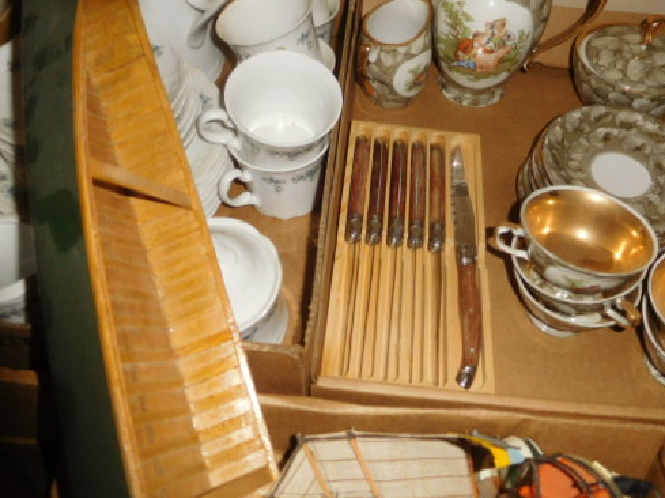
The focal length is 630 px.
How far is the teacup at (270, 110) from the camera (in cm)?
49.0
